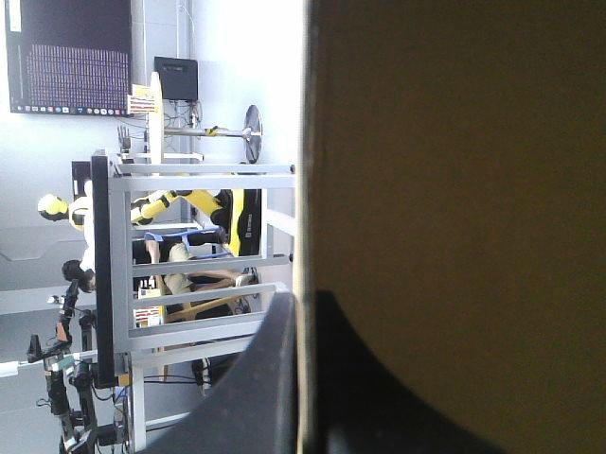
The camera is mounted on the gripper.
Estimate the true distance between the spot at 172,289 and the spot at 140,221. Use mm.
682 mm.
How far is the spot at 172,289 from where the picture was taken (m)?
3.668 m.
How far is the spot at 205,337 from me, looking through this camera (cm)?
179.2 cm.
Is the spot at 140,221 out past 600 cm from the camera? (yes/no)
No.
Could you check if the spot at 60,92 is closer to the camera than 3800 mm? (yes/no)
No.
